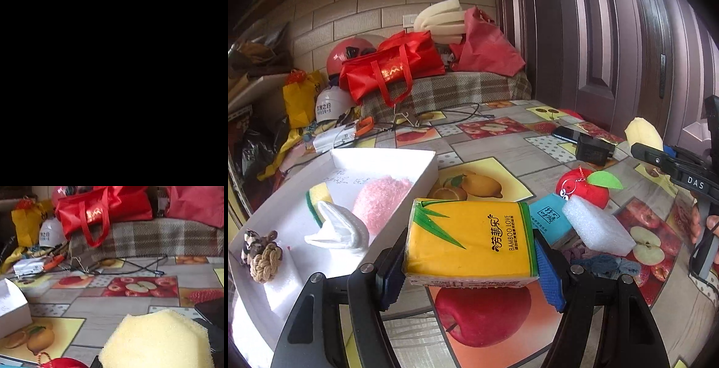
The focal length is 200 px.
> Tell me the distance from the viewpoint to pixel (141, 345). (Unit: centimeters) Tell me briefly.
That's 10.5 centimetres.
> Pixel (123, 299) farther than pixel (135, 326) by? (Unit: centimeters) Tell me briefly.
The gap is 26.9 centimetres.
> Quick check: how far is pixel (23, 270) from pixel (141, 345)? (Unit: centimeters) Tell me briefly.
Around 65.6 centimetres.
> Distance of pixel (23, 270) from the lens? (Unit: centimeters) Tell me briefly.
Depth: 66.2 centimetres.
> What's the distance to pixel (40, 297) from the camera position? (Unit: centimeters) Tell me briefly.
45.9 centimetres, roughly.
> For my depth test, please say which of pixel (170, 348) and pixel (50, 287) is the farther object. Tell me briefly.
Pixel (50, 287) is deeper.
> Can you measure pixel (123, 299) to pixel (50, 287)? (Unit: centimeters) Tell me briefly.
I'd say 23.1 centimetres.
